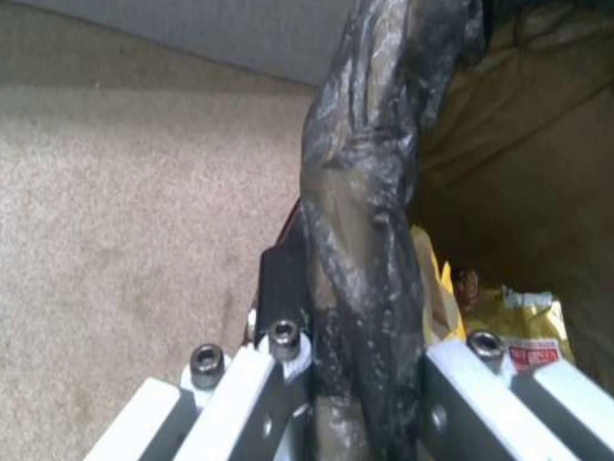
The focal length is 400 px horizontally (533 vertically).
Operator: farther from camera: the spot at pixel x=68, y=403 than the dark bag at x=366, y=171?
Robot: Yes
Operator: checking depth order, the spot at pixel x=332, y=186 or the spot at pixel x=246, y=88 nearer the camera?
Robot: The spot at pixel x=332, y=186
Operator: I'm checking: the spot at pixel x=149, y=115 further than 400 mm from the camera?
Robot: Yes
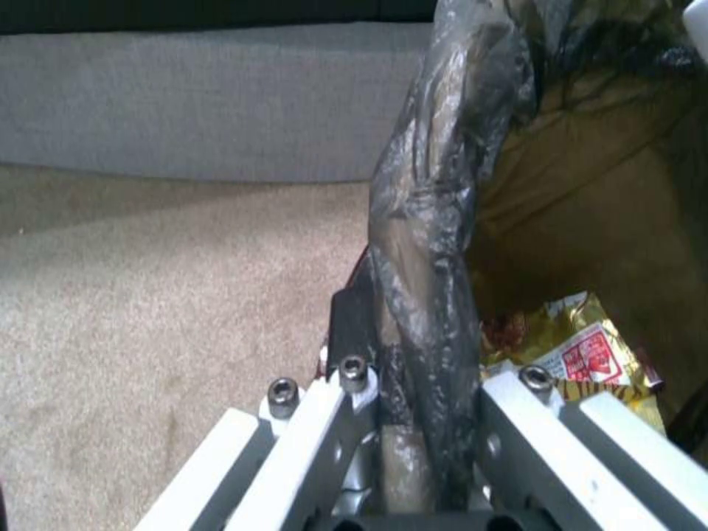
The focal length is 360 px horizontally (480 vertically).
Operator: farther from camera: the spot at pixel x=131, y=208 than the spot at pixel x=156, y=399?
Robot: Yes
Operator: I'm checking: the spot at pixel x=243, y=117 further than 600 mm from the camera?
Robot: No
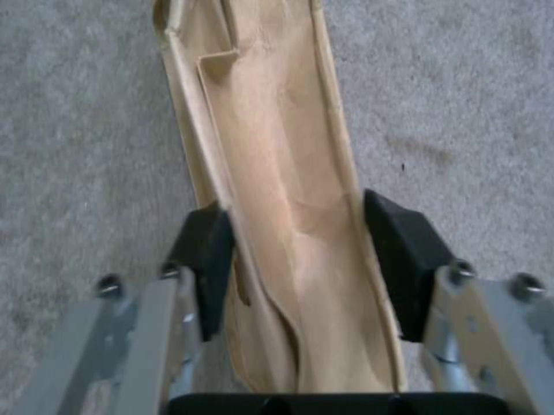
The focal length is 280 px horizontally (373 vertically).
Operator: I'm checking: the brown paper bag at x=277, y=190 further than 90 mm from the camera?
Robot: Yes
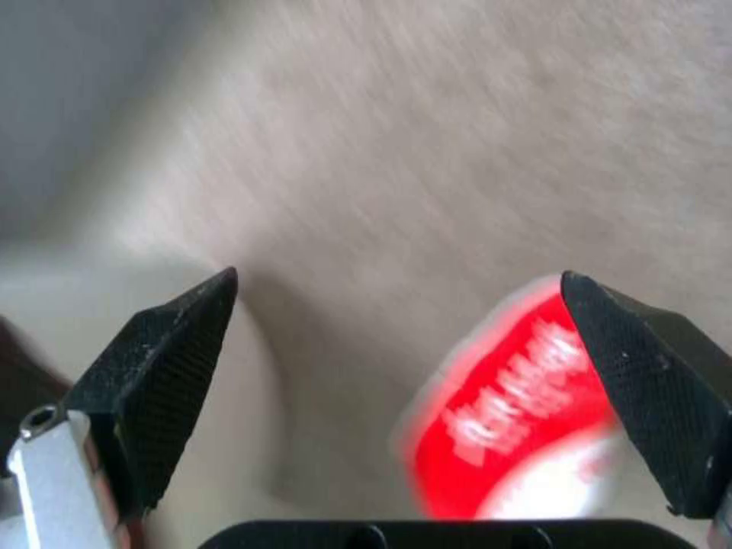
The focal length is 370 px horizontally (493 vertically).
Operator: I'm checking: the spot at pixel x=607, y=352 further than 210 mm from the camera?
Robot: No
